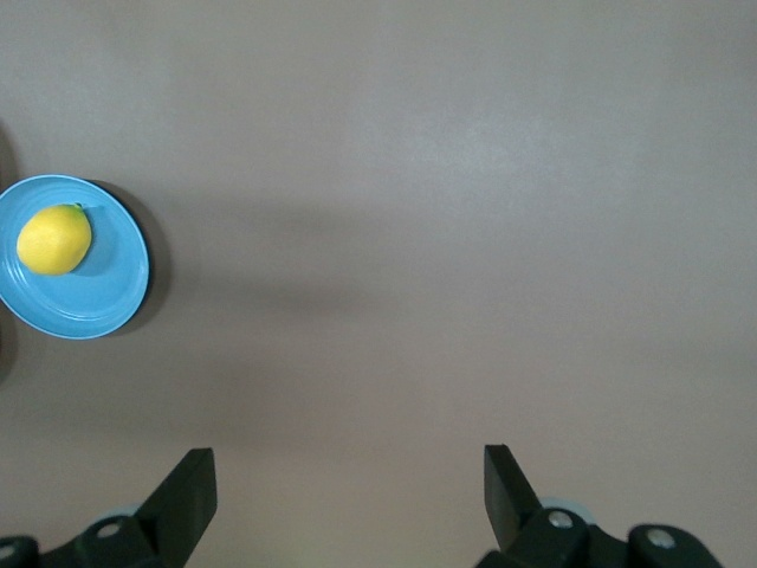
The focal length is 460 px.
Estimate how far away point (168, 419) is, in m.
0.608
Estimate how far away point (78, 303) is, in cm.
56.5
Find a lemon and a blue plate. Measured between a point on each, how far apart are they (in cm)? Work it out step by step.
Lemon: at (53, 241), depth ≈ 49.8 cm
Blue plate: at (88, 302), depth ≈ 56.5 cm
Gap across the image ≈ 6.9 cm
Depth gap = 56.5 - 49.8 = 6.7 cm
Straight-line distance = sqrt(gap across the image^2 + depth gap^2) = sqrt(6.9^2 + 6.7^2) = 9.6 cm
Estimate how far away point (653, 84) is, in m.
0.497
